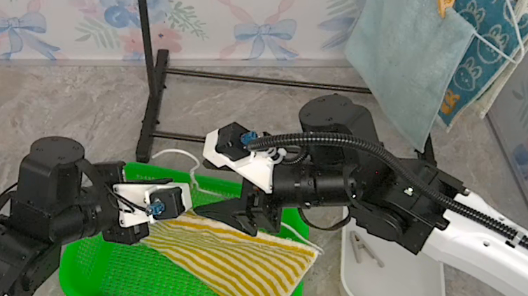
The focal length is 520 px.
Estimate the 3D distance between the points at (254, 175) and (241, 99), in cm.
60.8
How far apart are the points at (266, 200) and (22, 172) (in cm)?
26.6
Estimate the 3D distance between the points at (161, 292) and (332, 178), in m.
0.451
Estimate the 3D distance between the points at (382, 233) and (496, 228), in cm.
9.8
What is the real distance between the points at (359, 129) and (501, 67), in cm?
46.3
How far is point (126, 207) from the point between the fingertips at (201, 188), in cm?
10.0
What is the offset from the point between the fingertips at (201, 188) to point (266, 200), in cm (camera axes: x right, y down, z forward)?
7.2, 0.2, -7.7
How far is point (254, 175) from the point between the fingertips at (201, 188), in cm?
11.2
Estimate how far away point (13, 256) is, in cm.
50.4
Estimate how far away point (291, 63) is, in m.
1.264
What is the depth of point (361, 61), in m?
1.093
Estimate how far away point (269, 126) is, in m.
1.124
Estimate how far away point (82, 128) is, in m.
1.121
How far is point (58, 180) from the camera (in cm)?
53.9
